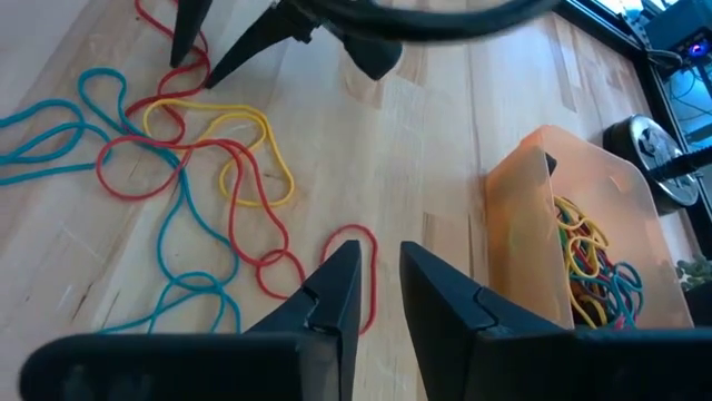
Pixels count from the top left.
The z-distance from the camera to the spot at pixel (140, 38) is 232 mm.
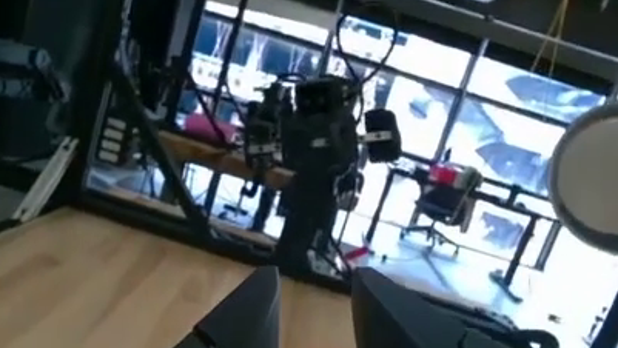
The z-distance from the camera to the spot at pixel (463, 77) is 4424 mm.
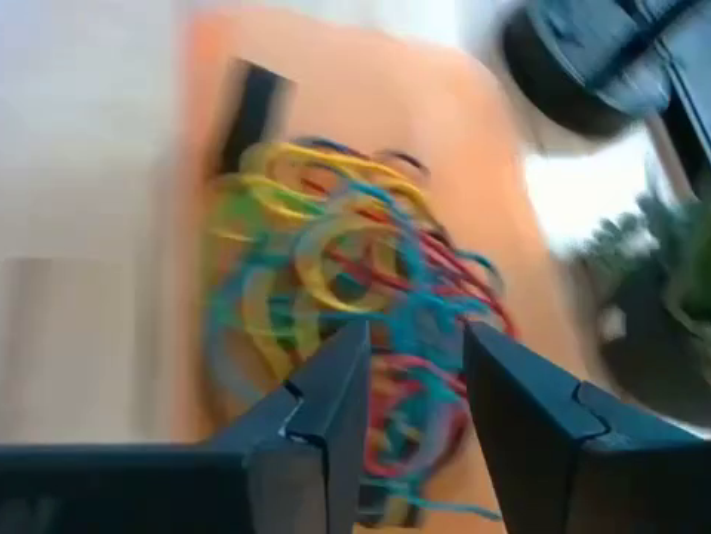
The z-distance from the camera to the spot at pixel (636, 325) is 216 mm.
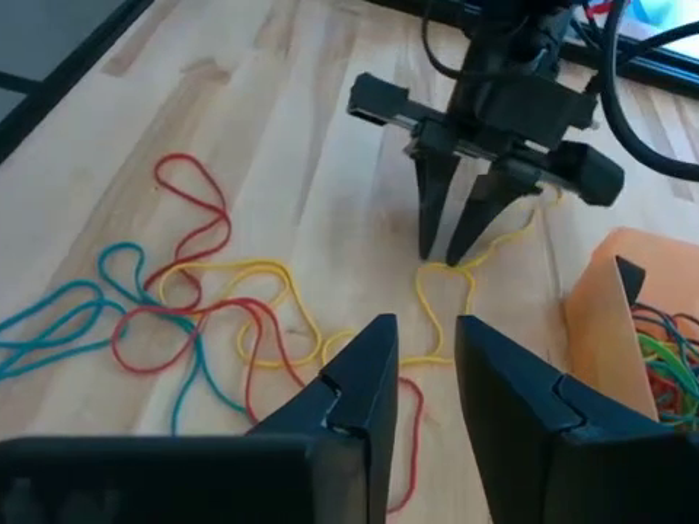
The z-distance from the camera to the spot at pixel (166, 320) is 270 mm.
